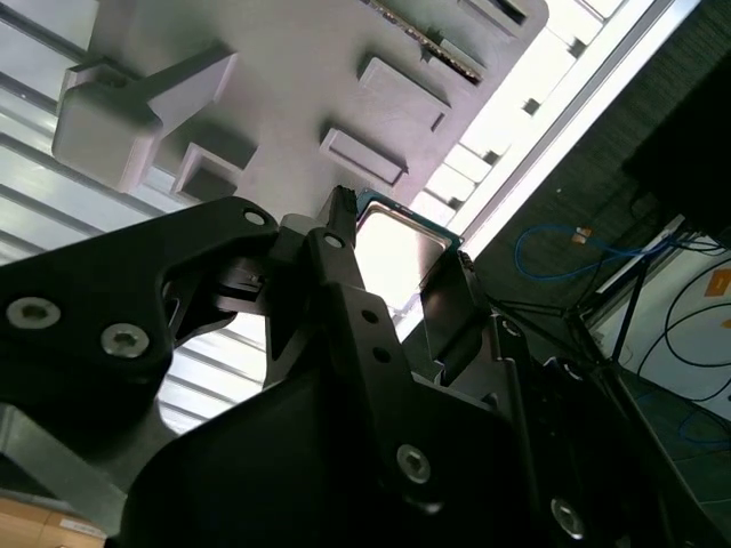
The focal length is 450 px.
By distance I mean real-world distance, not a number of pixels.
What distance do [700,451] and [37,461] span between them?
243.8 centimetres

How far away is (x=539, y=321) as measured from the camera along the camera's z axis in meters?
1.367

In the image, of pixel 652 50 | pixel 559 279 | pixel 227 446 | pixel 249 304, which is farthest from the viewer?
pixel 559 279

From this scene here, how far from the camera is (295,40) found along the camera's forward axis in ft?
0.844

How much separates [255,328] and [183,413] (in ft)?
0.456

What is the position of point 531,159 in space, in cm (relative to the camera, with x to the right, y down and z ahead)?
(11.2, -7.6, 30.3)

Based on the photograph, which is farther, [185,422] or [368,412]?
[185,422]

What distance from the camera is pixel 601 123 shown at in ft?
3.678

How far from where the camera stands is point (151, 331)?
0.068 m

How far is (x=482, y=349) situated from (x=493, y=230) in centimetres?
23.3

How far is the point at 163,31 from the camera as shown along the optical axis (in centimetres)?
25.5

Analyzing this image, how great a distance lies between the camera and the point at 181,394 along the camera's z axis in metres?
0.431

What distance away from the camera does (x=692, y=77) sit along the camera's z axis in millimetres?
1055

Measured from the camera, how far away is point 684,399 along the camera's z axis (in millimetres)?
1491

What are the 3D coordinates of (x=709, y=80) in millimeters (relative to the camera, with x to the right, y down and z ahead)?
(817, -454, 1059)

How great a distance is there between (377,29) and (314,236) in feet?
0.637

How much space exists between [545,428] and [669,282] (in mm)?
1386

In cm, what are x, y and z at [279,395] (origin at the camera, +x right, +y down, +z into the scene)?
(-1.4, 2.0, 7.3)

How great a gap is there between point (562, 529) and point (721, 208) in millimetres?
1073

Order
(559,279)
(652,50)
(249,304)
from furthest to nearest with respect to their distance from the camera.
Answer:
1. (559,279)
2. (652,50)
3. (249,304)

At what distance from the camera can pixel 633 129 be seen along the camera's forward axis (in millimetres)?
1129

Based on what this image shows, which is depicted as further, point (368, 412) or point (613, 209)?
point (613, 209)

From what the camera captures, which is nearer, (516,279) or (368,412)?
(368,412)
